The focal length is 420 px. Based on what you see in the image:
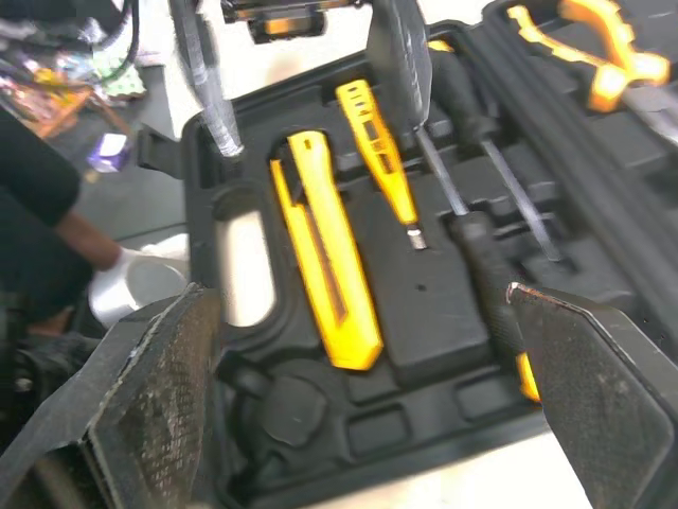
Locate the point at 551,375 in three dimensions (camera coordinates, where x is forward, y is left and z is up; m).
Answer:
(0.084, -0.043, -0.024)

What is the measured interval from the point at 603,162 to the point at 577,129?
2.3 centimetres

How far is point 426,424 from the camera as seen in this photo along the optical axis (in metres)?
0.16

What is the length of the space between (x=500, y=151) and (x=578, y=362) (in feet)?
0.53

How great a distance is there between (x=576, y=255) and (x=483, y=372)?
0.214 ft

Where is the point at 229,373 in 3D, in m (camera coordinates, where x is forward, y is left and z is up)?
(0.178, 0.048, -0.050)

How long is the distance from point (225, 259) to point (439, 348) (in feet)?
0.37

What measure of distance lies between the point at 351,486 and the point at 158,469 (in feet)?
0.35

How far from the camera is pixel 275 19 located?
19.1 cm

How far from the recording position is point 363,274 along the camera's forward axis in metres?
0.20

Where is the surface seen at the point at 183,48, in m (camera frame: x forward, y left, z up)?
(0.149, 0.057, 0.075)

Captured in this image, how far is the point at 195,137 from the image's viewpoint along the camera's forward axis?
0.828 feet

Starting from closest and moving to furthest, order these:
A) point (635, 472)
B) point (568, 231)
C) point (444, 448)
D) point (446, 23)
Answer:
point (635, 472) < point (444, 448) < point (568, 231) < point (446, 23)

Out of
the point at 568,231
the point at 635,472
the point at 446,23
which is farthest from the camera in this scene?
the point at 446,23

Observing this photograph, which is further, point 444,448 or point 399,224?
point 399,224

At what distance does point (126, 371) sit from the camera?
0.06 meters

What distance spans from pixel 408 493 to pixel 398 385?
40 mm

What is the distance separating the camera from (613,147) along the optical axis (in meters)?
0.20

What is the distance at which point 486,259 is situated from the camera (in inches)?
7.28

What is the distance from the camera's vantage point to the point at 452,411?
0.523 feet

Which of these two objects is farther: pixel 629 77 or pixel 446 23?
pixel 446 23

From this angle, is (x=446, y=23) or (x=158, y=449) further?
(x=446, y=23)

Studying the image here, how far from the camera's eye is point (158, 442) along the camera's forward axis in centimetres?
6.3
